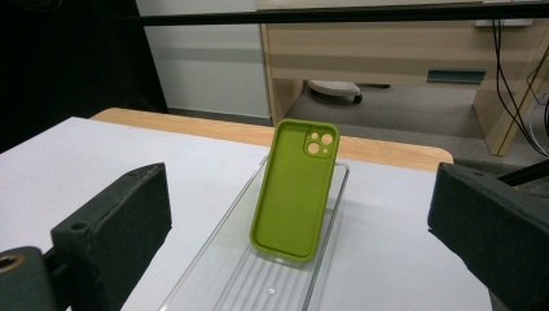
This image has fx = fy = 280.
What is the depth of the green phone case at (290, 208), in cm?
31.3
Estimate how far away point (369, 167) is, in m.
0.414
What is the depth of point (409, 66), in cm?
127.4
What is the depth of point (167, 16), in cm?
123.7
